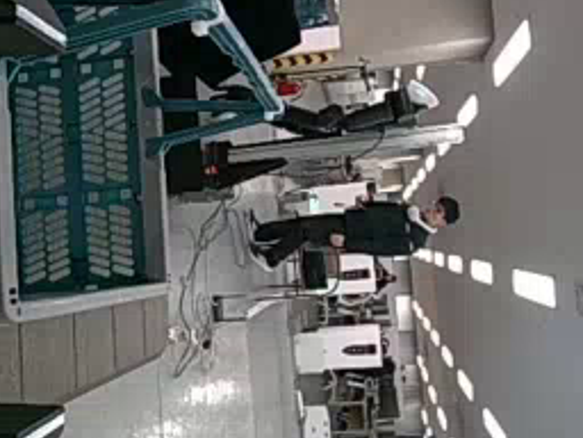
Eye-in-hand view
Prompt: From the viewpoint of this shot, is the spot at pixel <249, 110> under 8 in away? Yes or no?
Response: No

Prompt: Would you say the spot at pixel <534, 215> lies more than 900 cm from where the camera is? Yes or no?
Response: No

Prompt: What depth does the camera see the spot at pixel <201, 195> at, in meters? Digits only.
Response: 2.595

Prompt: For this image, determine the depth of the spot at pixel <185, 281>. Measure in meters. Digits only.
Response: 2.936

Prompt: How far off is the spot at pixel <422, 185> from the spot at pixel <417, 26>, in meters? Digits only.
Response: 2.759

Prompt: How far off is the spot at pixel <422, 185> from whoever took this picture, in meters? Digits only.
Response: 7.067

